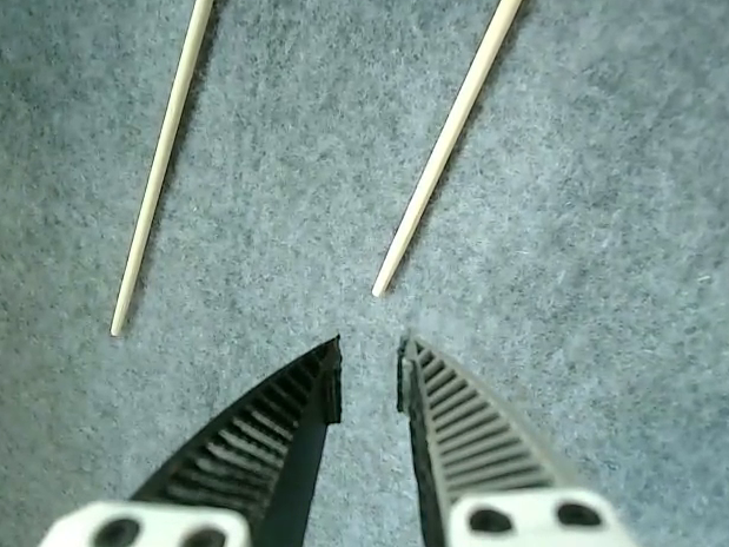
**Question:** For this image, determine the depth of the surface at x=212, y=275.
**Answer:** 238 mm

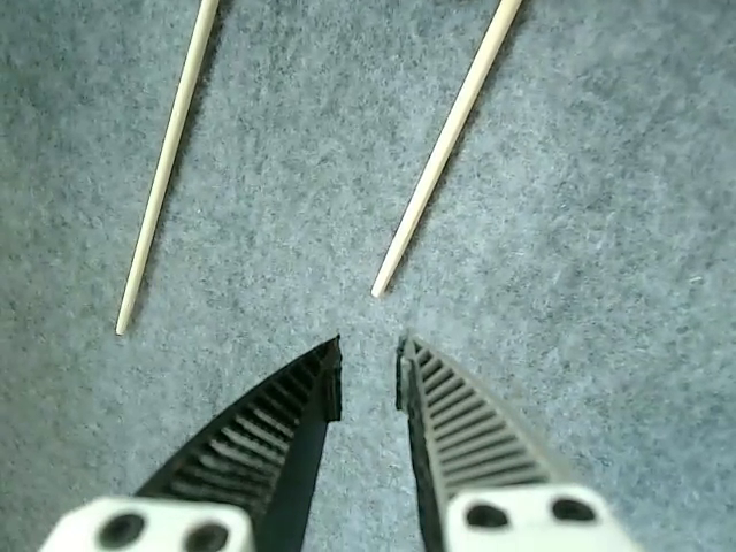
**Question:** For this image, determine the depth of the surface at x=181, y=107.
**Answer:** 213 mm

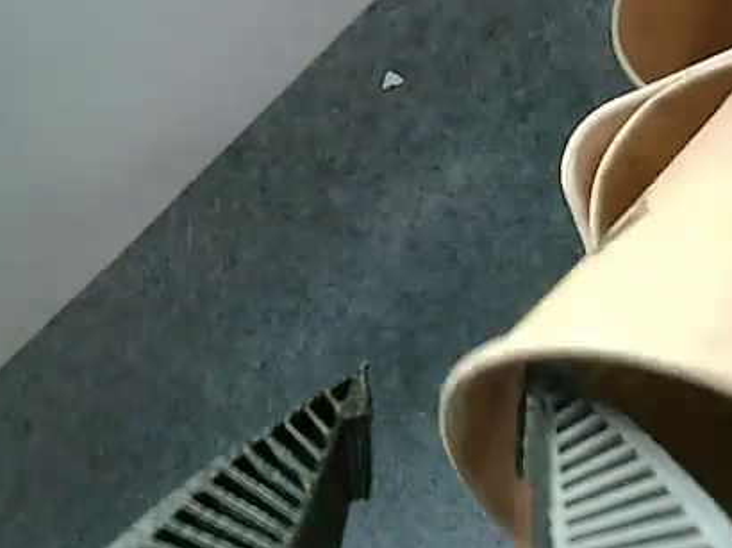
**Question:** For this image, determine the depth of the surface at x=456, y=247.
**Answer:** 371 mm

